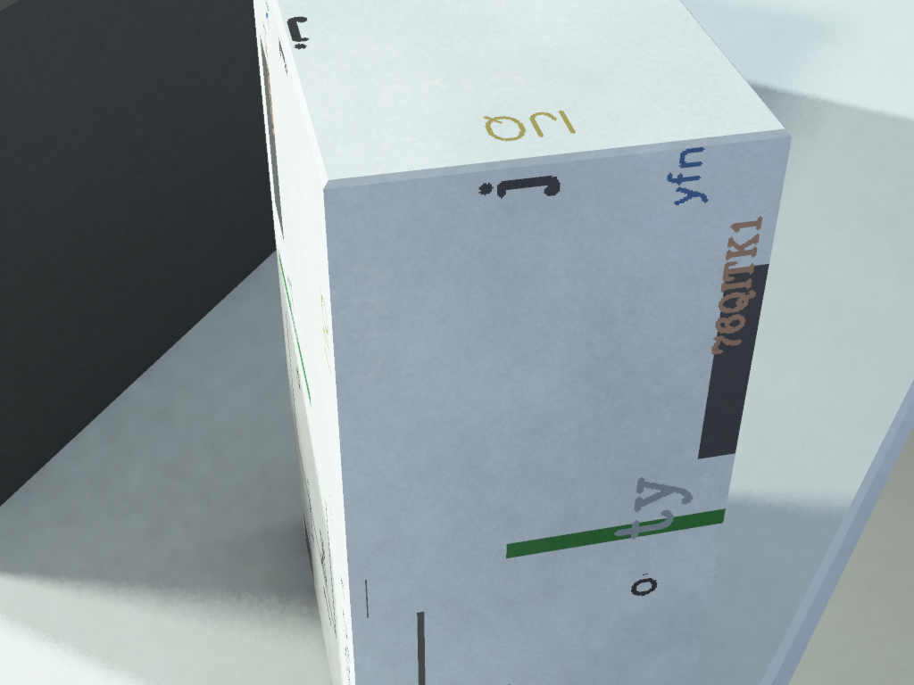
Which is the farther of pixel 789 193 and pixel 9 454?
pixel 789 193

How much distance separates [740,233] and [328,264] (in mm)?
58

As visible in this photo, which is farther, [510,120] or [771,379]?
[771,379]

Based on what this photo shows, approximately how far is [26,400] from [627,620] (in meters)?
0.176

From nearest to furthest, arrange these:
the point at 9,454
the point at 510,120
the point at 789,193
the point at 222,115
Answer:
the point at 510,120 → the point at 9,454 → the point at 222,115 → the point at 789,193

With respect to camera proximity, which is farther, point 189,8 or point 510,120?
point 189,8

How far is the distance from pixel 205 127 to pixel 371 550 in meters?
0.199

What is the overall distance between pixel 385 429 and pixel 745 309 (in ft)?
0.183

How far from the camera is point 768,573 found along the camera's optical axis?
0.333 meters

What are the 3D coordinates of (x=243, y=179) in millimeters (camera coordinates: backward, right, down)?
(-409, -63, -48)

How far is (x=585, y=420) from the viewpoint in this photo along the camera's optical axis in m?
0.209

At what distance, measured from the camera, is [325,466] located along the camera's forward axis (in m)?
0.237

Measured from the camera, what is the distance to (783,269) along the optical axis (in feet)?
1.420

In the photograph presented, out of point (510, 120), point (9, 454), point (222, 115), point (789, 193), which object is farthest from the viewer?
point (789, 193)

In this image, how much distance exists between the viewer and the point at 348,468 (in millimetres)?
204

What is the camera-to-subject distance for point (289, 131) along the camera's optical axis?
215 millimetres

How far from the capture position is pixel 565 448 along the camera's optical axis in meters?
0.212

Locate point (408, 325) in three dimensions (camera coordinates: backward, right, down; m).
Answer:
(-0.190, -0.007, -0.002)

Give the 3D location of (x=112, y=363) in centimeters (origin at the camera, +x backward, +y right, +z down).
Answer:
(-37.5, -9.4, 0.6)

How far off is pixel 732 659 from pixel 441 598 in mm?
112

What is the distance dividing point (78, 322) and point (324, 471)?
14.0cm

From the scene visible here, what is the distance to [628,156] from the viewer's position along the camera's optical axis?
0.181 meters

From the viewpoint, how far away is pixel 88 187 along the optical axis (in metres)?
0.344
